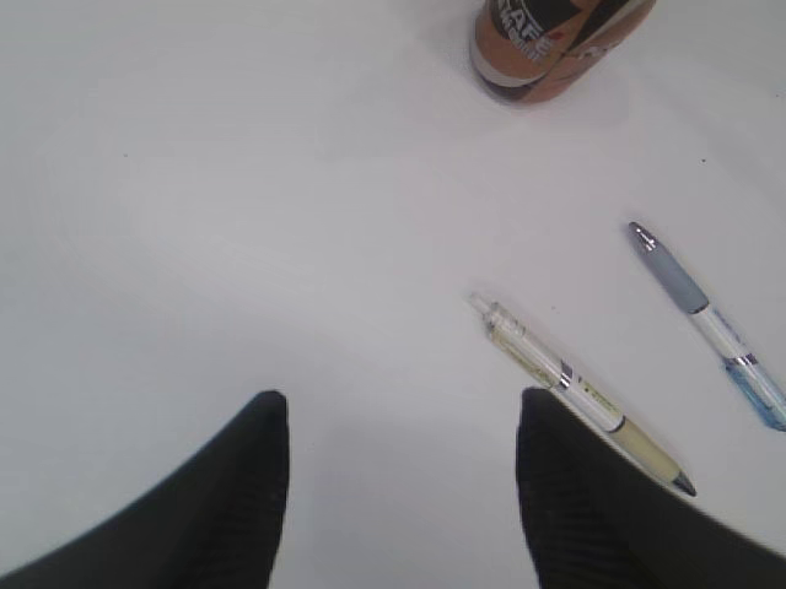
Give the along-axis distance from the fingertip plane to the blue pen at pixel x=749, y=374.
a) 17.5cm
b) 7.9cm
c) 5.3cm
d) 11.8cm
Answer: a
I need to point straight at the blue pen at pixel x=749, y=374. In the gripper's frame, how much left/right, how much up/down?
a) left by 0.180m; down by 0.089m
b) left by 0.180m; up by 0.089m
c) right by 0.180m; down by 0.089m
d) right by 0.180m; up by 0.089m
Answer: c
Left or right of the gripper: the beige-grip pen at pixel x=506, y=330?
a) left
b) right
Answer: b
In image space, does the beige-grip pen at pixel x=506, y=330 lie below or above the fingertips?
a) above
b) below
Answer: a
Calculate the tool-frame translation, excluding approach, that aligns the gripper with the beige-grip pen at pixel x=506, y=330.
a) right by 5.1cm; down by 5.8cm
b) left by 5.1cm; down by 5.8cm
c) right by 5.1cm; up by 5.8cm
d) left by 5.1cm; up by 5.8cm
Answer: a
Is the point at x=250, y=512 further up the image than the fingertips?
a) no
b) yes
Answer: a
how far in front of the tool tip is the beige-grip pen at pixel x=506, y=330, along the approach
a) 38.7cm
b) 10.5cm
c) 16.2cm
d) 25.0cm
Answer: c
